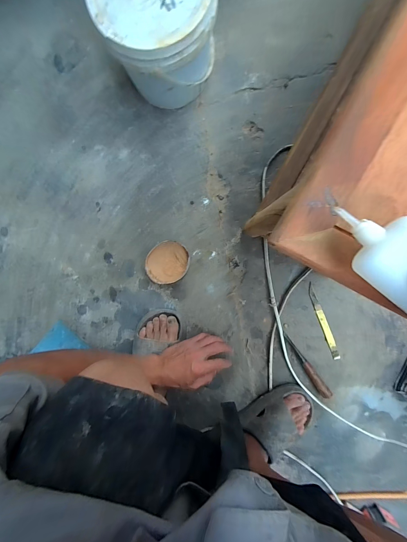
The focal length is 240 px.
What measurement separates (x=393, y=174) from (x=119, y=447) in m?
0.291

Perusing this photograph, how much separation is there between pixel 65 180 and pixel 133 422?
1.805ft

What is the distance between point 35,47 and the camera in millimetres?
495

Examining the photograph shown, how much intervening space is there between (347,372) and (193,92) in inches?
27.70

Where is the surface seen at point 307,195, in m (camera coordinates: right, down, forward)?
(0.090, -0.066, 0.208)

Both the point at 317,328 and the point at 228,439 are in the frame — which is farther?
the point at 317,328

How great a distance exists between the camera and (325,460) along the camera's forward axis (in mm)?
603

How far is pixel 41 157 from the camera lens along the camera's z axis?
0.521m

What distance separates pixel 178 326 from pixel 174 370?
0.103 meters

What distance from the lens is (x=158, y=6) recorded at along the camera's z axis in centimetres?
32.7

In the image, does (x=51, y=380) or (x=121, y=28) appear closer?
(x=51, y=380)

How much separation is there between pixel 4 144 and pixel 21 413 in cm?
60.3

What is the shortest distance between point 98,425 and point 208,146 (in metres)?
0.527

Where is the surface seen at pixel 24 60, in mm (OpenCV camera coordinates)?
(-404, -474, 497)

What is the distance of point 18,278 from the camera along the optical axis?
1.873ft

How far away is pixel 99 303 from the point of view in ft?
1.877

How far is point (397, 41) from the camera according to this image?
18.9cm

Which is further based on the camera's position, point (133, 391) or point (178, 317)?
point (178, 317)

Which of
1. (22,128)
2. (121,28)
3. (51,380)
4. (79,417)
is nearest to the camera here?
(79,417)

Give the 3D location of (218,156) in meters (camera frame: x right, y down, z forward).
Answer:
(0.032, -0.257, 0.524)

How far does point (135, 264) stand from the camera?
21.92 inches

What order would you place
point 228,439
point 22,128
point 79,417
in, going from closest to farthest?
1. point 79,417
2. point 228,439
3. point 22,128

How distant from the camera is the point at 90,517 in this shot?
13.4 centimetres
